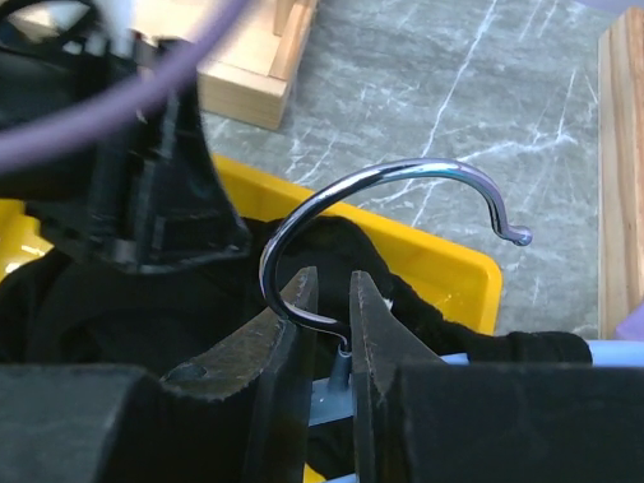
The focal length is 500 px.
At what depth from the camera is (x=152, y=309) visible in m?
0.31

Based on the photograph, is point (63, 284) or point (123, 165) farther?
point (63, 284)

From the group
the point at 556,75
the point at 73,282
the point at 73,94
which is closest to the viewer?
the point at 73,94

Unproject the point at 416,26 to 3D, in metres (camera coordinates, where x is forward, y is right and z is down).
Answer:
(0.503, 0.097, -0.223)

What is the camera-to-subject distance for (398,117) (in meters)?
0.46

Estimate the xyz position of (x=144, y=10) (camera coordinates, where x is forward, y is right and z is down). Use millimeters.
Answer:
(449, -159, -208)

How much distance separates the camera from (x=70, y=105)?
7.65 inches

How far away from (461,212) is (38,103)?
34.3 cm

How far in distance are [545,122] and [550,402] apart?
0.52 m

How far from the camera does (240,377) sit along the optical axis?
0.239ft

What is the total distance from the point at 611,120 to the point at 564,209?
11.2cm

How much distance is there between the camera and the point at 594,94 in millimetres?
514

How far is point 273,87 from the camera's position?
15.34 inches

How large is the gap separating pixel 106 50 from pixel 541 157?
0.41 meters

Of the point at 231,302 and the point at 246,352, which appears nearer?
the point at 246,352

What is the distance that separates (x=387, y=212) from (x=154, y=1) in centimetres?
28.5

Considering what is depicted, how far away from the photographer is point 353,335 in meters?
0.10

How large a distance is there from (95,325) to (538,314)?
0.34 m

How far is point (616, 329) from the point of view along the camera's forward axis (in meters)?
0.36

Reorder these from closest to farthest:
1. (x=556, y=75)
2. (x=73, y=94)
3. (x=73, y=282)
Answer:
(x=73, y=94), (x=73, y=282), (x=556, y=75)

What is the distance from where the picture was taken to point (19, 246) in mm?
369

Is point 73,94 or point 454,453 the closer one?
point 454,453

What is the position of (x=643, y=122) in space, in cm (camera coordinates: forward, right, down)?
(44.5, 30.1, -11.1)
